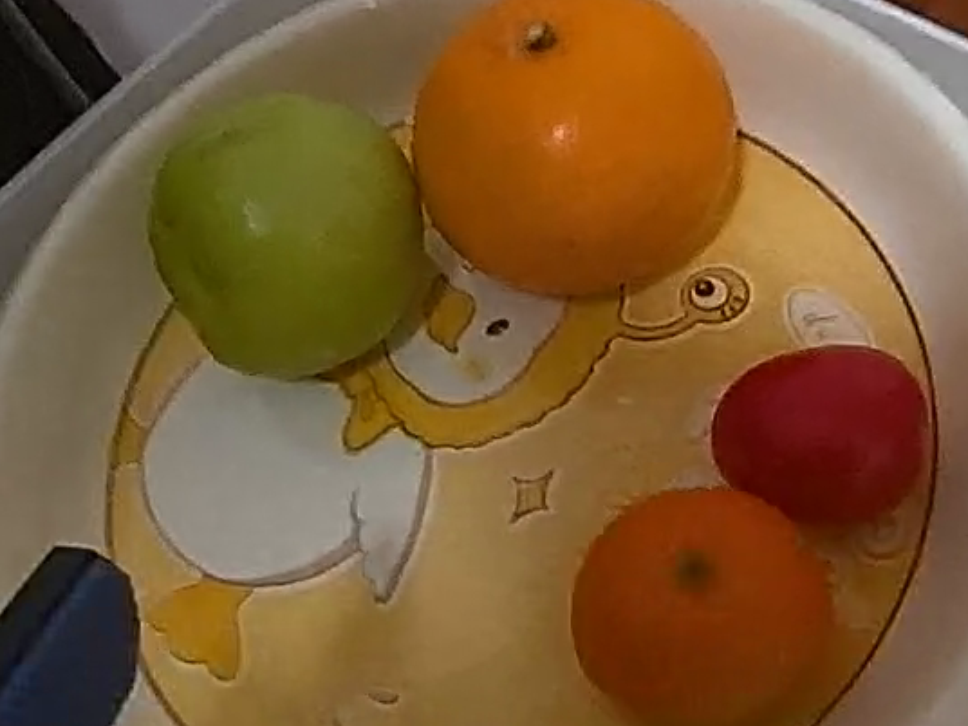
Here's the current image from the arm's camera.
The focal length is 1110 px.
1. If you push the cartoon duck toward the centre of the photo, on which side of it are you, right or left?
left
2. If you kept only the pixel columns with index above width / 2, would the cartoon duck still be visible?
no
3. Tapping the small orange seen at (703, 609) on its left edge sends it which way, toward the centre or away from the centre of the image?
away from the centre
